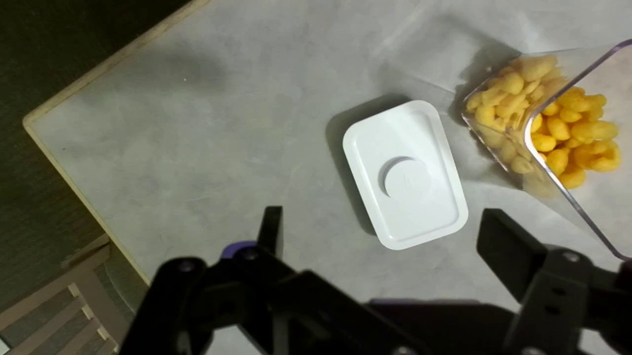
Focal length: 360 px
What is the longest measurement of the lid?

6.2 inches

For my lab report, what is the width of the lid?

4.1 inches

